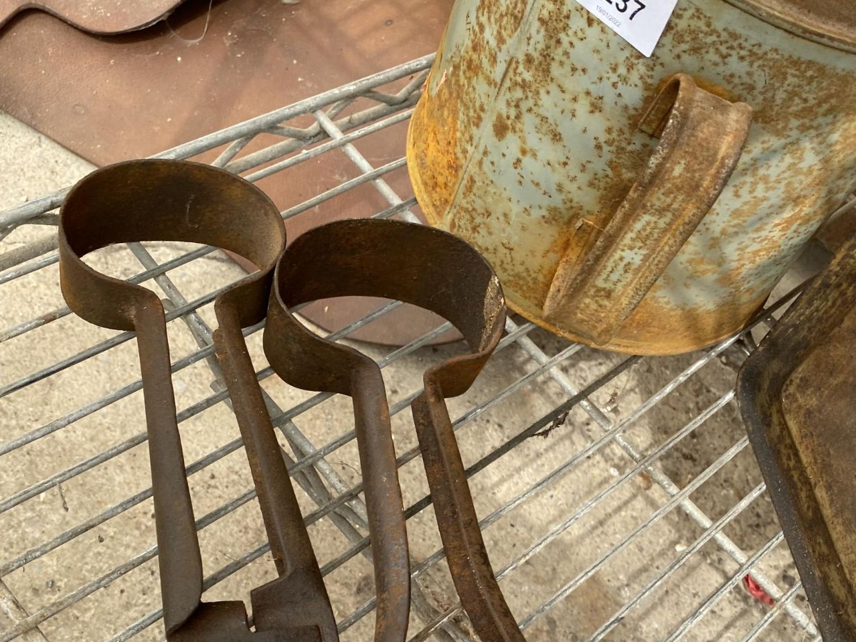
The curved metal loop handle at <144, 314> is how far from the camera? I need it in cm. 49.0 centimeters
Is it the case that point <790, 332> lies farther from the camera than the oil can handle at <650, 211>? yep
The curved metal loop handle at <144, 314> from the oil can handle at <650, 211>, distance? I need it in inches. 7.5 inches
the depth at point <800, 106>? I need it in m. 0.439 meters
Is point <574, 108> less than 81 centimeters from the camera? yep
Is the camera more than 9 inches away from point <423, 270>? yep
